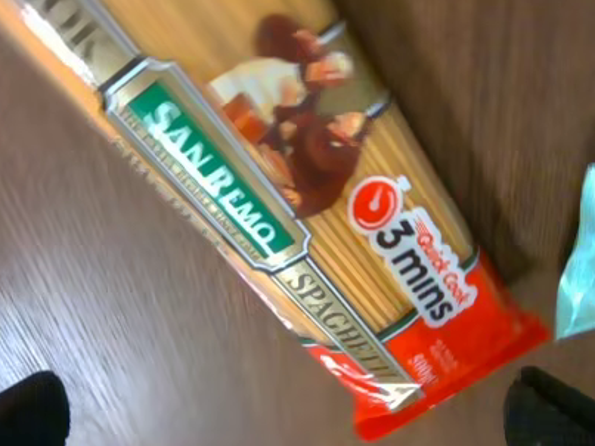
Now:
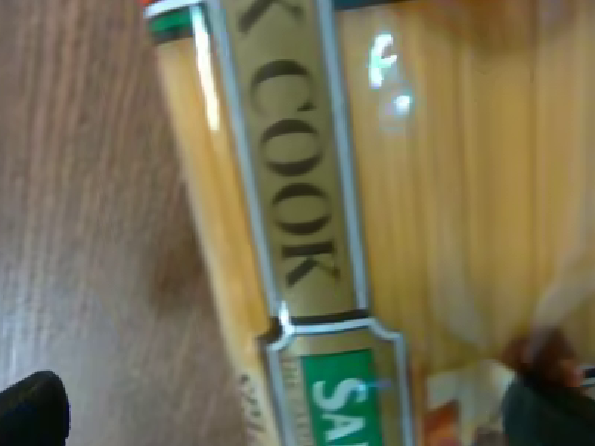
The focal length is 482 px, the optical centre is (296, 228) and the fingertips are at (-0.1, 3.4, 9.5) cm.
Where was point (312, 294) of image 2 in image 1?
[104, 61]
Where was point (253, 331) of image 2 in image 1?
[94, 107]
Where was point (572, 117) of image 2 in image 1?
out of view
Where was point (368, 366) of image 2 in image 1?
[166, 91]
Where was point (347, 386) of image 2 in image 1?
[163, 109]
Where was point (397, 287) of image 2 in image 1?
[154, 29]
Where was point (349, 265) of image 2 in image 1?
[112, 31]
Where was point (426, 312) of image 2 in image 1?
[182, 39]
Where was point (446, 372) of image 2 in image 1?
[220, 76]
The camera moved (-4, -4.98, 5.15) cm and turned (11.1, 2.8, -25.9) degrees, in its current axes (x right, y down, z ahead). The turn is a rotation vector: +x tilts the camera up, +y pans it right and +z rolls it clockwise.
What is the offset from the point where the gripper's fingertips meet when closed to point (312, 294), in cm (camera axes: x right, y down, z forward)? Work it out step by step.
Match in image 1: (104, 61)
Lens distortion: small
With the camera's turn undone = (104, 61) rotated by (-11.1, -2.8, 25.9) degrees = (158, 88)
Shift in y = 88 − 294 = -206 px
Pixels from centre = 88 − 228 = -140 px
Depth = (focal length × move down − pixels from centre × move ahead) / shift = (482 × (-4.98) − (-140) × 5.15) / (-206) = (-2400.36 − (-721)) / (-206) = -1679.36 / (-206) = 8.2 cm
Right of the camera = (x − centre x) × depth / focal length = (312 − 296) × 8.2 / 482 = 0.3 cm
Down from the camera = (y − centre y) × depth / focal length = (294 − 228) × 8.2 / 482 = 1.1 cm
Offset = (right, down, depth) − fingertips = (0.3, 1.1, 8.2) − (-0.1, 3.4, 9.5) = (0.4, -2.3, -1.3) cm
Between the fingers? no
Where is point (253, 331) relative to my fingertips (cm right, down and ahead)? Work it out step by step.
Match in image 1: (94, 107)
Lens distortion: small
With the camera's turn undone = (94, 107) rotated by (-11.1, -2.8, 25.9) degrees = (128, 120)
Shift in y = 120 − 331 = -211 px
Pixels from centre = 120 − 228 = -108 px
Depth = (focal length × move down − pixels from centre × move ahead) / shift = (482 × (-4.98) − (-108) × 5.15) / (-211) = (-2400.36 − (-556.2)) / (-211) = -1844.16 / (-211) = 8.7 cm
Right of the camera = (x − centre x) × depth / focal length = (253 − 296) × 8.7 / 482 = -0.8 cm
Down from the camera = (y − centre y) × depth / focal length = (331 − 228) × 8.7 / 482 = 1.9 cm
Offset = (right, down, depth) − fingertips = (-0.8, 1.9, 8.7) − (-0.1, 3.4, 9.5) = (-0.7, -1.5, -0.8) cm
Between the fingers? maybe
